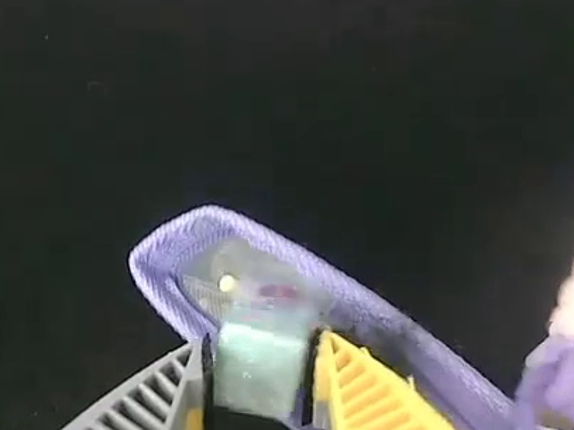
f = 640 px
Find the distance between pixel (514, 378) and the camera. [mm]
Approximately 336 mm
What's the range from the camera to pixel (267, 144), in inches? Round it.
Approximately 17 in
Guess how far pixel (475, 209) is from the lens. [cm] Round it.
Approximately 39 cm
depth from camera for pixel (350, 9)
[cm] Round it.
Approximately 49 cm
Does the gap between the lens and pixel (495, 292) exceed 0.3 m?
Yes
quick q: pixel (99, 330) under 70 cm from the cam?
Yes
